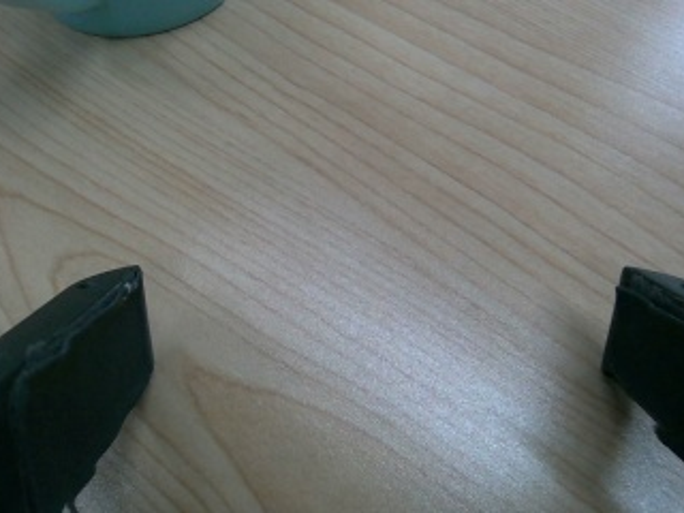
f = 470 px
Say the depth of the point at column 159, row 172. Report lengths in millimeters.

Depth: 118 mm.

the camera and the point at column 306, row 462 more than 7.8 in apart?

No.

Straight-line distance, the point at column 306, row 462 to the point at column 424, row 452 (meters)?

Around 0.023 m.

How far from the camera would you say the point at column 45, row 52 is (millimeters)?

Maybe 137 mm.

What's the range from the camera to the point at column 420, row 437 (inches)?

Around 3.6 in.

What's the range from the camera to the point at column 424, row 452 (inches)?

Its depth is about 3.5 in.

